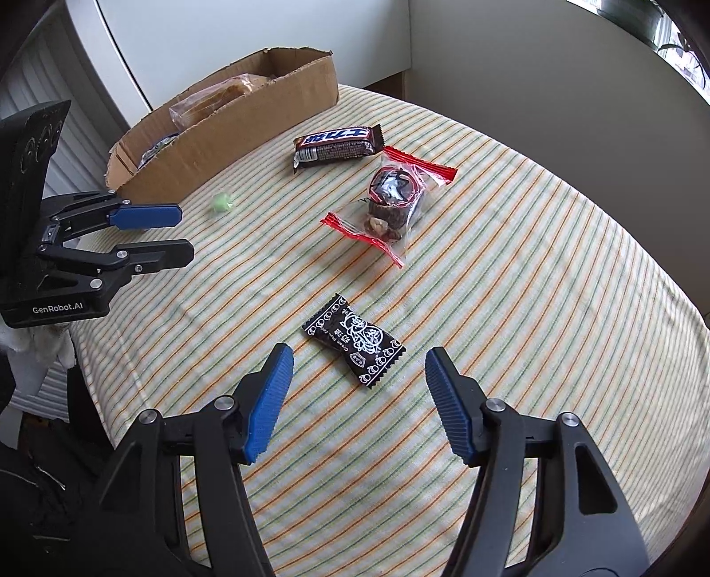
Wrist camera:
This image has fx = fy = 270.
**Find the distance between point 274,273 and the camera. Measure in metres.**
Estimated at 0.170 m.

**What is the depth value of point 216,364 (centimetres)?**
I'd estimate 14.4 cm.

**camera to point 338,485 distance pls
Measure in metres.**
About 0.109 m from the camera.

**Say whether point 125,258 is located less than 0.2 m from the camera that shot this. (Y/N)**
Y

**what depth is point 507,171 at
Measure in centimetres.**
Estimated at 18.6 cm.

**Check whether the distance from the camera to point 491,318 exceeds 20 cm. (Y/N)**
N

